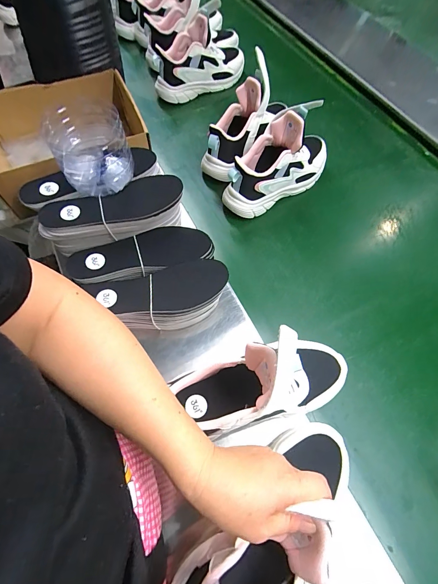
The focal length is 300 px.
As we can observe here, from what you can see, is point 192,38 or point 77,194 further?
point 192,38

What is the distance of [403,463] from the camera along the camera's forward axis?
1.313 feet

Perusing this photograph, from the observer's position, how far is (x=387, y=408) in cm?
43.4

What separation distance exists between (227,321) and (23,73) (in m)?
0.855

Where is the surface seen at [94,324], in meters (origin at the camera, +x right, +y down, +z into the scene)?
(-0.099, 0.026, 0.236)

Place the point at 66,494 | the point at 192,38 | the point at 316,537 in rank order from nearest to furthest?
1. the point at 66,494
2. the point at 316,537
3. the point at 192,38

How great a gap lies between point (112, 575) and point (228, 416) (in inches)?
5.68

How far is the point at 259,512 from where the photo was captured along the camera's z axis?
0.218 metres

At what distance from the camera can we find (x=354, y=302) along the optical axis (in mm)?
512

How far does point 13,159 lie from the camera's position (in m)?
0.580

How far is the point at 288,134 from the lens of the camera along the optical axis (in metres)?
0.529

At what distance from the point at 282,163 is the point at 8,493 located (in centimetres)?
53.8

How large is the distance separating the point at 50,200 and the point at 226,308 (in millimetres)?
310

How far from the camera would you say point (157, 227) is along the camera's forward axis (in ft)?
1.534

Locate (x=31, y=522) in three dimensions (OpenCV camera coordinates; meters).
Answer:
(-0.095, 0.117, 0.151)

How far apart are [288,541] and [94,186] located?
1.607 feet

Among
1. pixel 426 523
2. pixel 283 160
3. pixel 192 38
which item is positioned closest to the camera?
pixel 426 523

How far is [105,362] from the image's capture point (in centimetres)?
23.0

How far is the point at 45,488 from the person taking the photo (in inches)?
6.39

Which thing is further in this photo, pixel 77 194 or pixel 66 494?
pixel 77 194

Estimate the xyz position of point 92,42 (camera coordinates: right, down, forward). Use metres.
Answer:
(-0.234, -0.463, 0.552)

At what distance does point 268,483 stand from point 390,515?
260 millimetres
